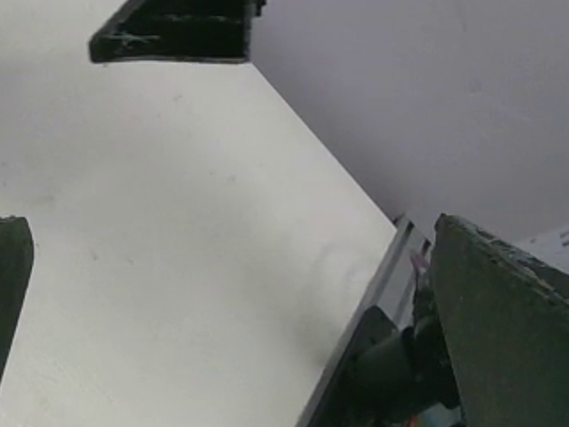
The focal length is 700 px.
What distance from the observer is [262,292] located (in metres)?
0.581

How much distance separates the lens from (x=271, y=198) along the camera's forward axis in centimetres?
67.1

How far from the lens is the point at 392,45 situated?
2.595 feet

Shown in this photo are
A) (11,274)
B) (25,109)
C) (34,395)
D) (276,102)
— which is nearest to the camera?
(11,274)

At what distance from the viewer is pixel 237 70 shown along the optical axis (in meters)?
0.772

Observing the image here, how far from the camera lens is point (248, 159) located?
0.681 meters

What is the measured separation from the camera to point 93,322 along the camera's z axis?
43.9 centimetres

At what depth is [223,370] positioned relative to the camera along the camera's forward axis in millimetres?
500

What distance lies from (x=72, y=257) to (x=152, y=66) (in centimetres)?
26.0

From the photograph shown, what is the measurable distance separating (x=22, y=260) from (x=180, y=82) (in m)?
0.545

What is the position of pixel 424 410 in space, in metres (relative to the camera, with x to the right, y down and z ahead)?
(0.108, 0.152, 0.571)

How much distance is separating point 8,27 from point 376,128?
449 millimetres

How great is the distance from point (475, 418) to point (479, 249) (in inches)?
1.17

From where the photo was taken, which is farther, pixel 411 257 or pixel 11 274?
pixel 411 257

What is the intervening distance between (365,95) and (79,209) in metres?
0.436

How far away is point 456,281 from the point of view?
0.136m

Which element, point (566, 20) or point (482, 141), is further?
point (482, 141)

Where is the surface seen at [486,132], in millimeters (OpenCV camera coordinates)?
(225, -92, 798)

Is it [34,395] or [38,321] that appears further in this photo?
[38,321]

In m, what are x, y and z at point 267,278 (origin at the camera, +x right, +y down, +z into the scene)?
(-0.015, 0.053, 0.596)

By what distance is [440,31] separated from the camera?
77.0 cm

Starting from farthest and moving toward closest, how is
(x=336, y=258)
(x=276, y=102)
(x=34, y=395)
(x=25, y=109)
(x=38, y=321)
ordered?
(x=276, y=102), (x=336, y=258), (x=25, y=109), (x=38, y=321), (x=34, y=395)

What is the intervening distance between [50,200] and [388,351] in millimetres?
285
